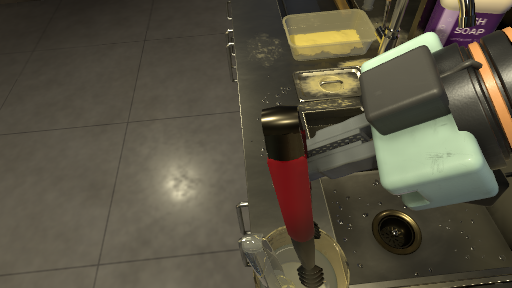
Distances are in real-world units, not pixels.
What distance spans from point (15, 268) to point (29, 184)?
42.6 cm

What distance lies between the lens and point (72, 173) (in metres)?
1.620

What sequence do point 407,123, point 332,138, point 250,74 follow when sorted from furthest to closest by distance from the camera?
point 250,74 → point 332,138 → point 407,123

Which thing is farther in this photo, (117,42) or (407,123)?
(117,42)

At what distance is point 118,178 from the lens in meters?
1.589

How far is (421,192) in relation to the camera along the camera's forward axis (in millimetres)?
164

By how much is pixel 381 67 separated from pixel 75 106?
6.909 feet

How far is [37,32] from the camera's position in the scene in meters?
2.443

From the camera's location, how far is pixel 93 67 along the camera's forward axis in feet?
7.045

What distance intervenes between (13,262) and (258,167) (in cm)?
133.3

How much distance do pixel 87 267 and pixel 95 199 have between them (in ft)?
1.059

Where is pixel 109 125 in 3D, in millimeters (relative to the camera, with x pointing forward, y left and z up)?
(1813, 830, 105)

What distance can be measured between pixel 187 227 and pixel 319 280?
3.811 ft

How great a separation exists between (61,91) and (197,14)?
1138mm

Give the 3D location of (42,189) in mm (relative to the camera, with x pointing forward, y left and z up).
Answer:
(1568, 1046, -223)

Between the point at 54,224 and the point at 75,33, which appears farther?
the point at 75,33

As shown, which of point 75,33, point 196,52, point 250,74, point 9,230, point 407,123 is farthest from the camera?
point 75,33

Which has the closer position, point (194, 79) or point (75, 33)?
point (194, 79)

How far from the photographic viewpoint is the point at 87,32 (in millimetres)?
2414

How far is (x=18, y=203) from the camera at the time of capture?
1.525 metres

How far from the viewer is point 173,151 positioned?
5.508 feet

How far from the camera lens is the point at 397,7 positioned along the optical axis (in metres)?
0.631

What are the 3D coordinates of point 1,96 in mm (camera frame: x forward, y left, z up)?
(2006, 1595, 298)
